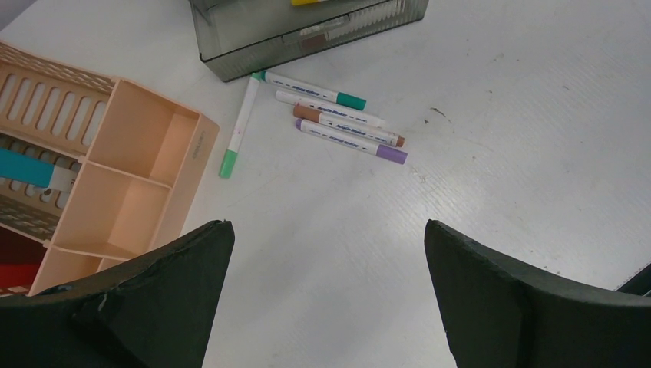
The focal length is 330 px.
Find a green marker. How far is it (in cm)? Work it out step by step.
Pixel: (254, 80)
Opposite edges: (223, 178), (257, 73)
Size in the image = √((257 - 223)² + (178 - 73)²) = 110 px
Actual size ≈ 12.5 cm
Distance = focal length × actual size / size in the image = 330 × 12.5 / 110 = 37.5 cm
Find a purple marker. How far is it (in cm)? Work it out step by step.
Pixel: (362, 145)
Opposite edges: (295, 123), (405, 158)
Size in the image = √((405 - 295)² + (158 - 123)²) = 115 px
Actual size ≈ 12.2 cm
Distance = focal length × actual size / size in the image = 330 × 12.2 / 115 = 35.0 cm
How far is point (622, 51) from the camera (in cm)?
33.0
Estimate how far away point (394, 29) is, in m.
0.368
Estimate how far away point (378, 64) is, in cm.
36.5
